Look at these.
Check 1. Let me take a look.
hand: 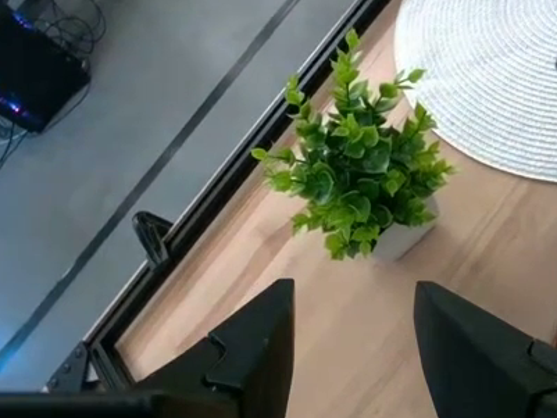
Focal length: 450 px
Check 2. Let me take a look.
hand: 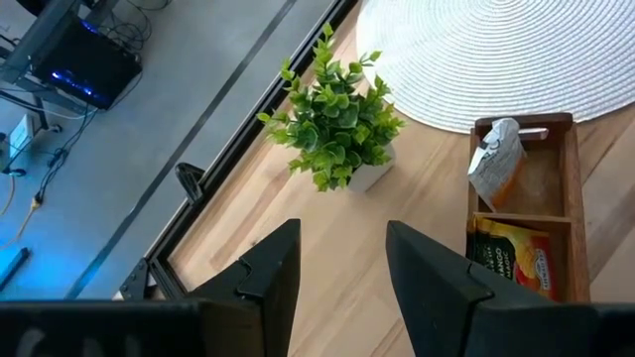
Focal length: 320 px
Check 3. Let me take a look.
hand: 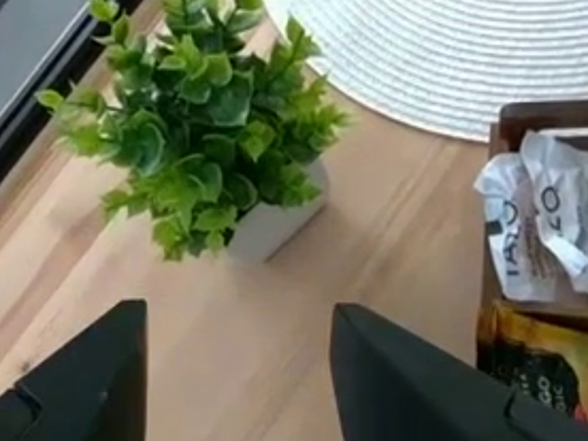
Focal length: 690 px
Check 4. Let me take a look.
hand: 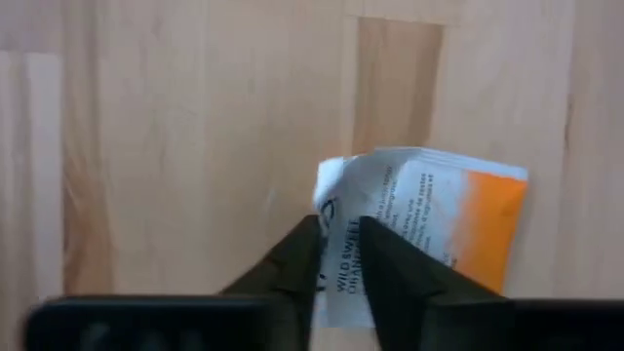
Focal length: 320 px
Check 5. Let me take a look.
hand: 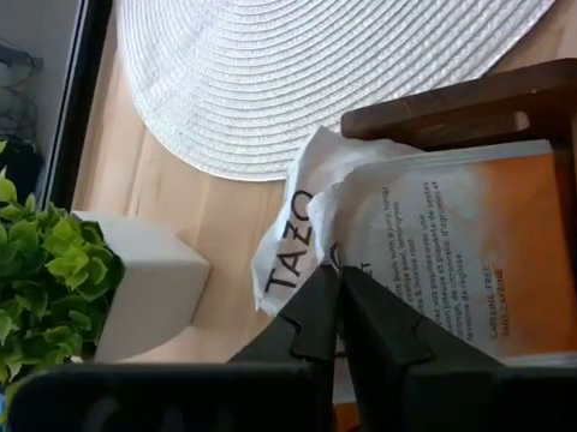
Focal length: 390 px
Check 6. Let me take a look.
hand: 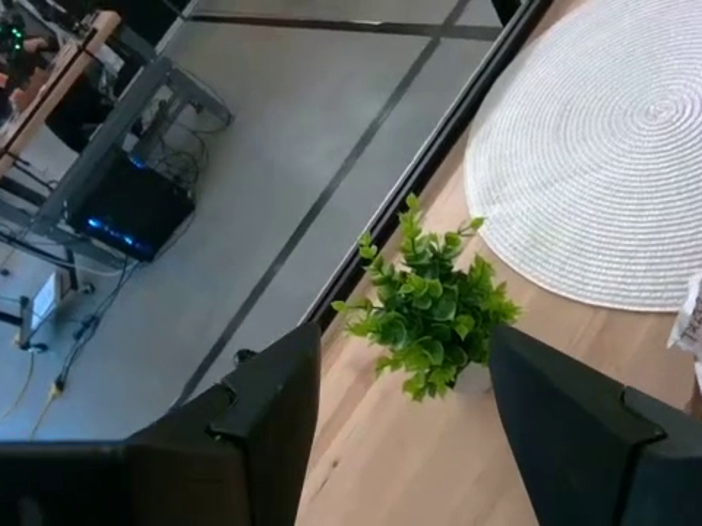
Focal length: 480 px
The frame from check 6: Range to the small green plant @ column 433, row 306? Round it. 12 in.
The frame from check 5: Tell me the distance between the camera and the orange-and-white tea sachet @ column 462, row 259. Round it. 4 in.
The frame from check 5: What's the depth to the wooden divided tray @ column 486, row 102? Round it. 4 in.
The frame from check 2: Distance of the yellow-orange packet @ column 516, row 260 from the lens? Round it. 10 in.
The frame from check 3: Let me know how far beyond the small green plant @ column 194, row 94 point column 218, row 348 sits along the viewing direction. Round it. 5 in.
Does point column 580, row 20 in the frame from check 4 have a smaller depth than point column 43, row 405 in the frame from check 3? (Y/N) N.
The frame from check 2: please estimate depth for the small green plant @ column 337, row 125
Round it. 10 in.
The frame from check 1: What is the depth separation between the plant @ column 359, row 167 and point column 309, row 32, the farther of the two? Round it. 66 in.
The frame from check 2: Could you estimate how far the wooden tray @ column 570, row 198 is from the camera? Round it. 10 in.
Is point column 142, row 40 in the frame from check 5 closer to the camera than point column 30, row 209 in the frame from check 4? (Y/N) N.
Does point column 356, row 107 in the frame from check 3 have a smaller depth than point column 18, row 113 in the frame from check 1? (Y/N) Y.
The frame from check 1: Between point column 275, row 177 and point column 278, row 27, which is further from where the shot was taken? Point column 278, row 27.
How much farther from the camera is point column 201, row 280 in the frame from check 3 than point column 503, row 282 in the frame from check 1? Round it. 3 in.
